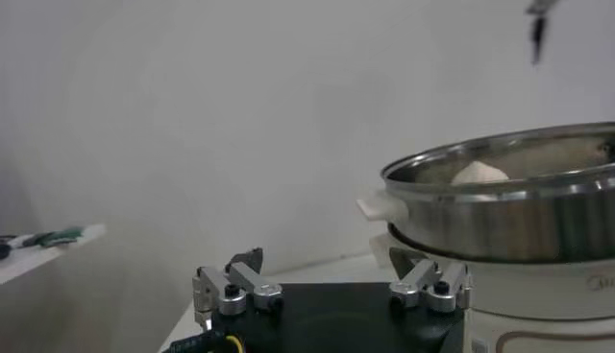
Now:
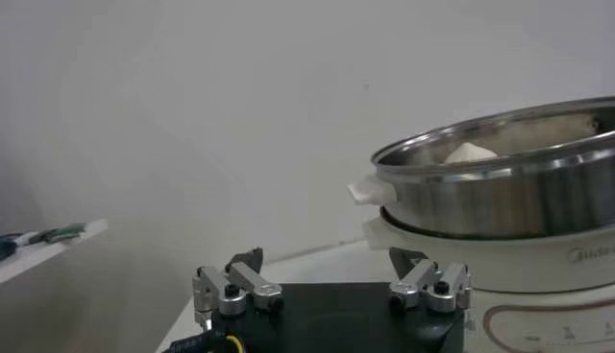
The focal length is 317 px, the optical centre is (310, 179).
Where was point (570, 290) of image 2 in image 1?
[585, 318]
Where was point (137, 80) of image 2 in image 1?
[146, 85]
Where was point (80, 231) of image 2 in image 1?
[77, 236]
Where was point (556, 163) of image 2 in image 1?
[573, 188]
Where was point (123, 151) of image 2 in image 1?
[127, 155]
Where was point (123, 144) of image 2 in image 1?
[127, 148]
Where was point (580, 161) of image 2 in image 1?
[599, 188]
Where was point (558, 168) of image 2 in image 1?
[575, 193]
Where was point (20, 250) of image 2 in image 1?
[14, 253]
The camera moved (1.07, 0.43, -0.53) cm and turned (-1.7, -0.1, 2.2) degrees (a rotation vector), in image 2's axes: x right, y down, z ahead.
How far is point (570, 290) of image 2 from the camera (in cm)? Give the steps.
Match in image 1: (585, 318)
Lens distortion: small
Without the rotation = (585, 318) rotated by (1.7, 0.1, -2.2) degrees = (588, 297)
Shift in x = 588 - 570 = 18 px
Pixels from centre = 588 - 310 = 278 px
Depth = (focal length * move right - pixels from centre * move ahead) / shift = (317 * 1.07 - 278 * (-0.53)) / 18 = (339.19 - (-147.34)) / 18 = 486.53 / 18 = 27.0 cm
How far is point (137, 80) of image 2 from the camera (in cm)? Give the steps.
Match in image 1: (146, 85)
Lens distortion: small
Without the rotation = (146, 85) rotated by (1.7, 0.1, -2.2) degrees = (142, 81)
Shift in x = 142 - 137 = 5 px, too small to triangulate
Depth by eye ~ 65.5 cm
